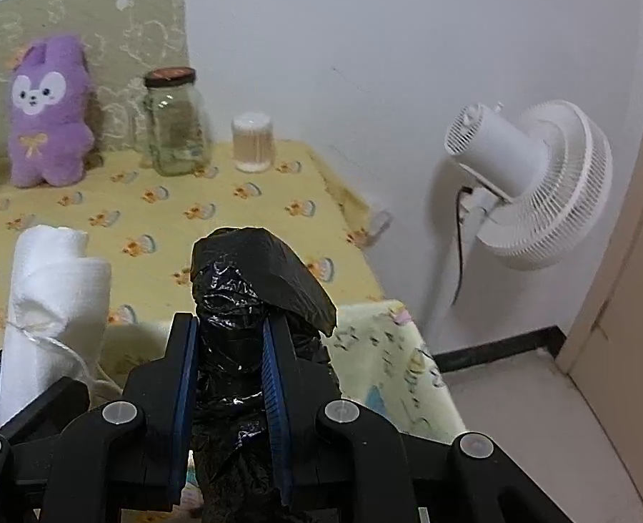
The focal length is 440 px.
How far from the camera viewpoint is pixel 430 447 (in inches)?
3.30

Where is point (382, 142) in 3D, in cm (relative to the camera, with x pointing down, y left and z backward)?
(-20.5, -11.3, -75.7)

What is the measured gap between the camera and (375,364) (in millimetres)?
257

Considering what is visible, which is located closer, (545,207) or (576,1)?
(545,207)

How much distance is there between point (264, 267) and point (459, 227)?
635mm

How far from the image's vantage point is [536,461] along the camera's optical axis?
101.0 cm

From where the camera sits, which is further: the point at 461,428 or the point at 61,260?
the point at 461,428

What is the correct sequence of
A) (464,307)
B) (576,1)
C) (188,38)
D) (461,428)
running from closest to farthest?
(461,428) < (188,38) < (576,1) < (464,307)

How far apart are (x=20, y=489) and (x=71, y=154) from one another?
0.58m

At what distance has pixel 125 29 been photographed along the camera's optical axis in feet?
1.77

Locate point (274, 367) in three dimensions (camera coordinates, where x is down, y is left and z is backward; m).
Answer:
(0.024, 0.010, -0.097)

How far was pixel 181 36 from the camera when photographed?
0.57 m

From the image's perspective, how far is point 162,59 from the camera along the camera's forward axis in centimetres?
58.3

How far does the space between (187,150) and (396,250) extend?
0.50m

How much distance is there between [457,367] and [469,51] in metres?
0.88

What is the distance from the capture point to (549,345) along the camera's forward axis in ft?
4.30

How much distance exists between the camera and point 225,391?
4.50 inches

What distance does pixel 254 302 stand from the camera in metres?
0.12

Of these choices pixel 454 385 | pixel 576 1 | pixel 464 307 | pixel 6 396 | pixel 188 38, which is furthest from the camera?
pixel 454 385

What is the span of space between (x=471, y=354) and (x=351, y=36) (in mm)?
941

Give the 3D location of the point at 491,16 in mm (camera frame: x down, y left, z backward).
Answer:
(-418, -329, -662)

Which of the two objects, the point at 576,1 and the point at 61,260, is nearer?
the point at 61,260

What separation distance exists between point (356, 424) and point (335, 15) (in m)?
0.67
